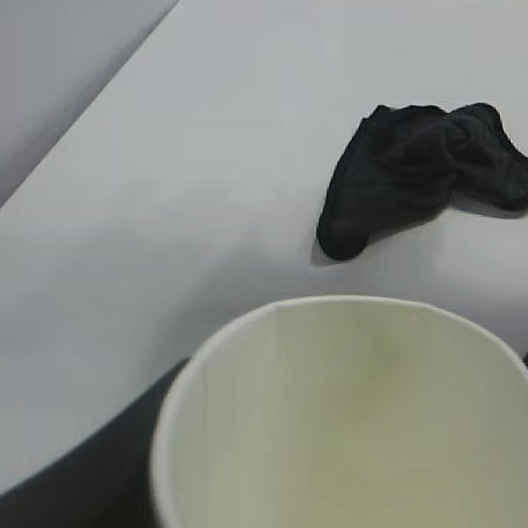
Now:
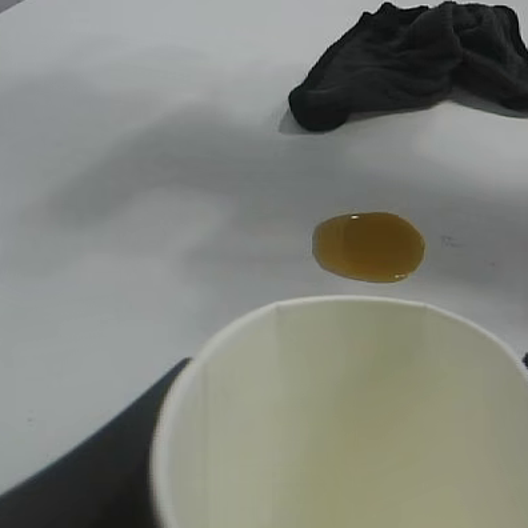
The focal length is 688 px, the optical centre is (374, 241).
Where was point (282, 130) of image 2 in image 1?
[313, 262]
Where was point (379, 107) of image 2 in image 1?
[392, 226]
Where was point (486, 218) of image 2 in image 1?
[499, 334]
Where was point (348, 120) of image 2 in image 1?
[367, 241]
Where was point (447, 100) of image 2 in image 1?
[449, 207]
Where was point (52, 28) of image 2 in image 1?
[85, 167]
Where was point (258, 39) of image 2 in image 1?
[269, 154]
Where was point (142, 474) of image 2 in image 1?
on the gripper
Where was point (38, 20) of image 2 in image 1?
[69, 159]
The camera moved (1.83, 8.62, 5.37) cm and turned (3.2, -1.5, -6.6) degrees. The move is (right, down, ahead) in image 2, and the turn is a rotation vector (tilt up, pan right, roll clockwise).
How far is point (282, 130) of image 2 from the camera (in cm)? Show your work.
Same point in image 1: (313, 262)
Lens distortion: small
With the camera's turn undone = (313, 262) rotated by (-3.2, 1.5, 6.6) degrees = (327, 294)
Shift in y = 294 − 130 = 164 px
Pixels from centre = 294 − 241 = 53 px
Depth = (focal length × move down − pixels from centre × move ahead) / shift = (688 × 8.62 − 53 × 5.37) / 164 = (5930.56 − 284.61) / 164 = 5645.95 / 164 = 34.4 cm
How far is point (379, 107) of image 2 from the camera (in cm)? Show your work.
Same point in image 1: (392, 226)
Lens distortion: small
With the camera's turn undone = (392, 226) rotated by (-3.2, 1.5, 6.6) degrees = (409, 268)
Shift in y = 268 − 107 = 161 px
Pixels from centre = 268 − 241 = 27 px
Depth = (focal length × move down − pixels from centre × move ahead) / shift = (688 × 8.62 − 27 × 5.37) / 161 = (5930.56 − 144.99) / 161 = 5785.57 / 161 = 35.9 cm
